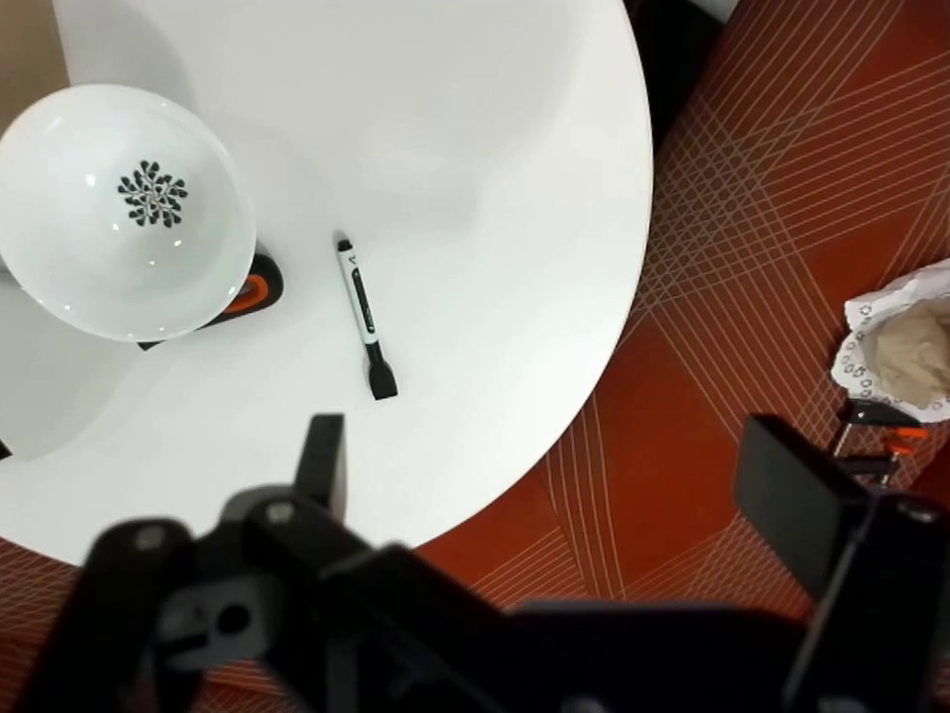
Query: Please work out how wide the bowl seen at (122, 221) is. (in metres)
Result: 0.137
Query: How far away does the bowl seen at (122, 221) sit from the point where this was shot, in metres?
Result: 0.462
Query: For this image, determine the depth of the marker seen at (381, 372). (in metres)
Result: 0.537
